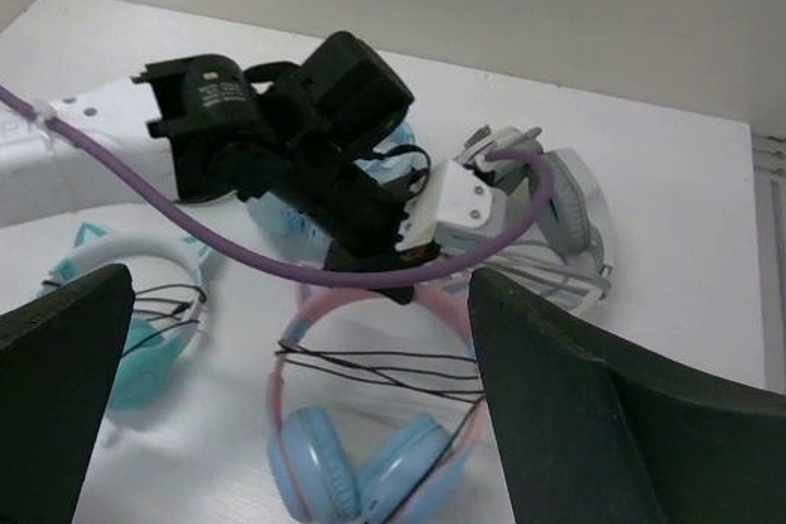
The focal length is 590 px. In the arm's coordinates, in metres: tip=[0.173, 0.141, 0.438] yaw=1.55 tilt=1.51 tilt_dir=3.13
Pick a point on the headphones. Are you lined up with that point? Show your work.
Headphones: at (148, 357)
Spot straight below the gripper: (352, 507)
Offset right in the picture ≈ -0.184 m
Offset up in the picture ≈ 0.133 m
Picture right, in the arm's axes = (cos(yaw), sin(yaw)) = (cos(1.55), sin(1.55)) = (0.021, 1.000)
Picture up, in the arm's axes = (-sin(yaw), cos(yaw)) = (-1.000, 0.021)
Move = offset right * picture right + offset up * picture up = -0.184 * (0.021, 1.000) + 0.133 * (-1.000, 0.021) = (-0.137, -0.181) m
Target = tip + move = (0.173, 0.141) + (-0.137, -0.181) = (0.036, -0.040) m
Length of the move = sqrt((-0.137)^2 + (-0.181)^2) = 0.227 m
Lined up (within 0.02 m)? 0.227 >= 0.02, so no
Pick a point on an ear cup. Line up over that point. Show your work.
Ear cup: at (312, 443)
Spot straight below the gripper: (352, 507)
Offset right in the picture ≈ -0.027 m
Offset up in the picture ≈ 0.038 m
Picture right, in the arm's axes = (cos(yaw), sin(yaw)) = (cos(1.55), sin(1.55)) = (0.021, 1.000)
Picture up, in the arm's axes = (-sin(yaw), cos(yaw)) = (-1.000, 0.021)
Move = offset right * picture right + offset up * picture up = -0.027 * (0.021, 1.000) + 0.038 * (-1.000, 0.021) = (-0.039, -0.026) m
Target = tip + move = (0.173, 0.141) + (-0.039, -0.026) = (0.134, 0.115) m
Length of the move = sqrt((-0.039)^2 + (-0.026)^2) = 0.047 m
Lined up before moving (within 0.02 m)? 0.047 >= 0.02, so no
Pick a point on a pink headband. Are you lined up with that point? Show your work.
Pink headband: at (442, 304)
Spot straight below the gripper: (352, 507)
Offset right in the picture ≈ 0.081 m
Offset up in the picture ≈ 0.160 m
Picture right, in the arm's axes = (cos(yaw), sin(yaw)) = (cos(1.55), sin(1.55)) = (0.021, 1.000)
Picture up, in the arm's axes = (-sin(yaw), cos(yaw)) = (-1.000, 0.021)
Move = offset right * picture right + offset up * picture up = 0.081 * (0.021, 1.000) + 0.160 * (-1.000, 0.021) = (-0.158, 0.084) m
Target = tip + move = (0.173, 0.141) + (-0.158, 0.084) = (0.015, 0.225) m
Length of the move = sqrt((-0.158)^2 + 0.084^2) = 0.179 m
Lined up (within 0.02 m)? 0.179 >= 0.02, so no
